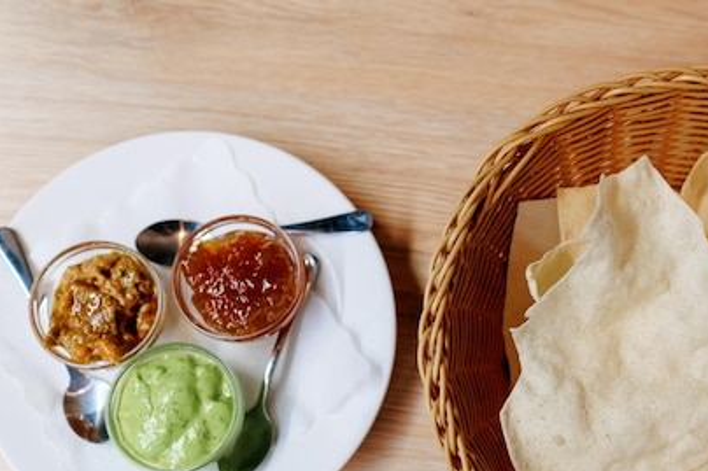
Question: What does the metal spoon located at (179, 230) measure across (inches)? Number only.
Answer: 0.9

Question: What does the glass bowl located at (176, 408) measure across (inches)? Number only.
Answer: 2.5

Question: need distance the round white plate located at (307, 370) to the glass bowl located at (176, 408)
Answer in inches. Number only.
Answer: 2.5

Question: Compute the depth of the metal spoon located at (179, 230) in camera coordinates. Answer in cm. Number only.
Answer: 59.3

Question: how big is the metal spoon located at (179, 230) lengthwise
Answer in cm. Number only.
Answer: 11.6

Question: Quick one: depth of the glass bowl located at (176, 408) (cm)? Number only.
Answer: 55.4

